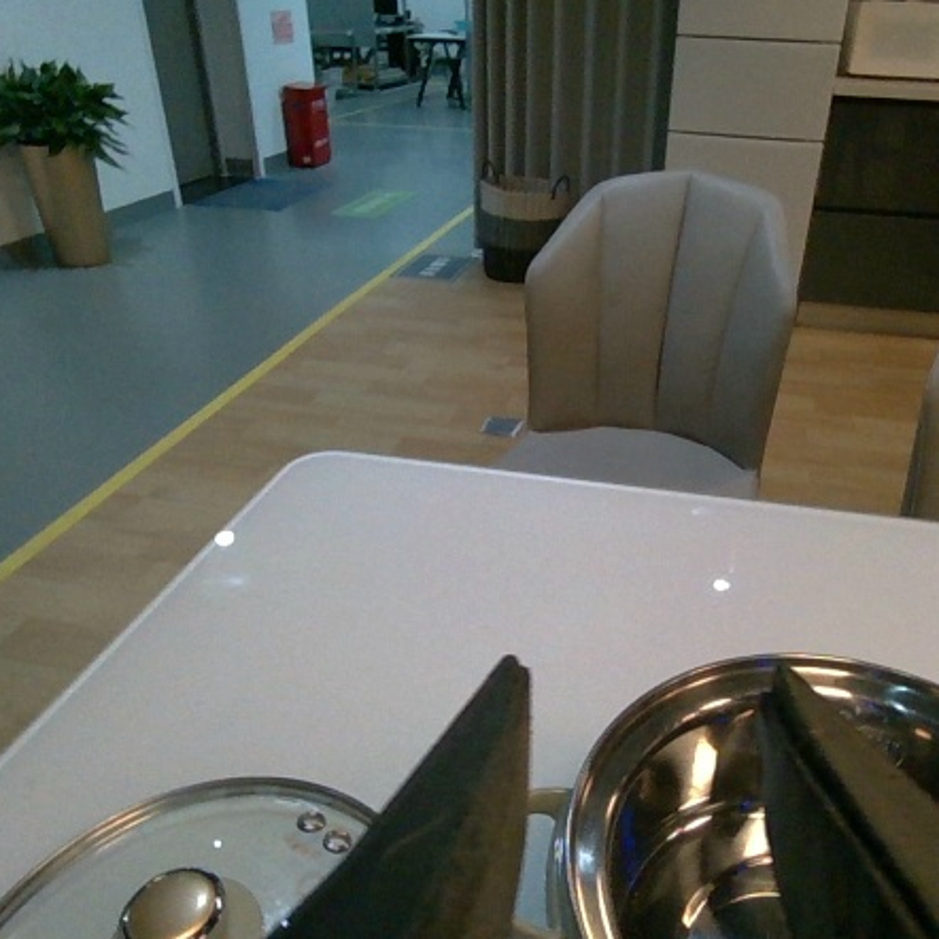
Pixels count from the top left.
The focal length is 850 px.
**Up-down offset from the TCP line to the pot at (663, 899), per the wrist camera?**
28.5 cm down

**How far ahead along the tool axis is the pot at (663, 899) from the TCP?**
17.3 cm

**Relative to the hand, does the pot at (663, 899) fall on the left or right?**
right

